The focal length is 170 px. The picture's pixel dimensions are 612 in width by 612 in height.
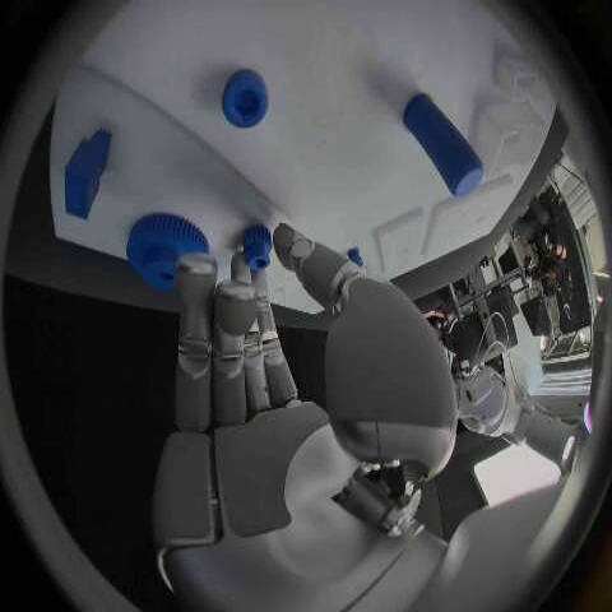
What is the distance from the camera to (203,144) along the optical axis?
60 millimetres

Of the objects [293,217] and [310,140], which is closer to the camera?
[310,140]

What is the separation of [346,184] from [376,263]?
141 mm

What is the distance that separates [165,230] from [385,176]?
0.139 metres

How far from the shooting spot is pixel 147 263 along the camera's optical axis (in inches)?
3.17

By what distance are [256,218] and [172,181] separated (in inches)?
2.27

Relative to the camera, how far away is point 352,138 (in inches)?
2.61

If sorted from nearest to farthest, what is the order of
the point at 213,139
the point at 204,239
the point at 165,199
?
the point at 213,139 < the point at 165,199 < the point at 204,239

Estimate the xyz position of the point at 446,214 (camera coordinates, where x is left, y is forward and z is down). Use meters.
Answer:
(-0.153, 0.133, -0.076)

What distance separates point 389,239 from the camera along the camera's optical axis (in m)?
0.154

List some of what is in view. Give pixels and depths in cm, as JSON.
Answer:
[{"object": "blue gear", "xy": [158, 247], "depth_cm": 8.3}]

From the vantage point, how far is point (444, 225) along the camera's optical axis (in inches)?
5.94

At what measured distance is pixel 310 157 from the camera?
7.4 centimetres

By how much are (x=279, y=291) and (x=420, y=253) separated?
20.1 cm

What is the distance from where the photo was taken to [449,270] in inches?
14.10

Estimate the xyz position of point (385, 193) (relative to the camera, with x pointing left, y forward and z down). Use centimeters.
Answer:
(-6.2, 10.7, -6.5)

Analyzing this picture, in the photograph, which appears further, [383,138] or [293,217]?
[293,217]

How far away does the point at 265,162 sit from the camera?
0.231 feet
